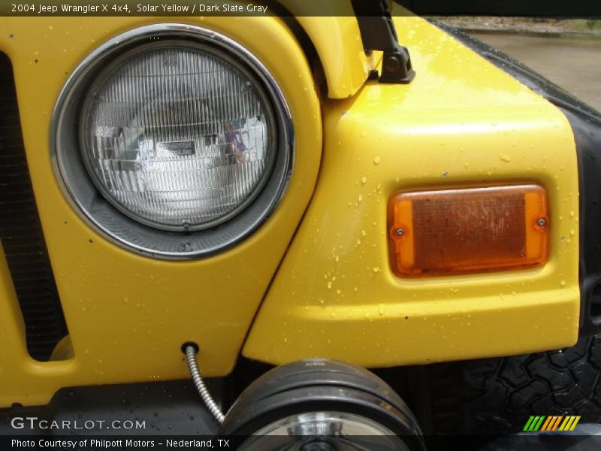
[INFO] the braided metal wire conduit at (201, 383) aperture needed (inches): 0.3
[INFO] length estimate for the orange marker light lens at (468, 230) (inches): 5.6
